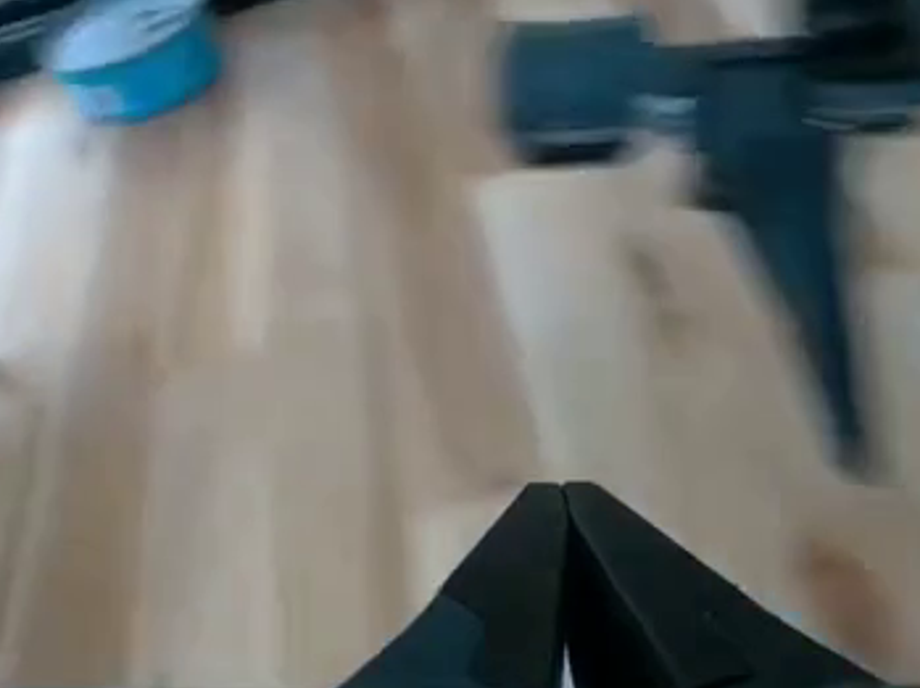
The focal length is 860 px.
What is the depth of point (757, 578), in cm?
22.4
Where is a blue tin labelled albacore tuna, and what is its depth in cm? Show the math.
Position in the image: (130, 54)
Opposite edges: (56, 75), (206, 25)
Apparent span = sqrt((206 - 56)^2 + (75 - 25)^2) = 158 px
True span: about 7.6 cm
Depth = focal length * true span / apparent span = 860 * 7.6 / 158 = 41.4 cm
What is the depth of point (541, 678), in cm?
6.0
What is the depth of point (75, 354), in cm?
33.1
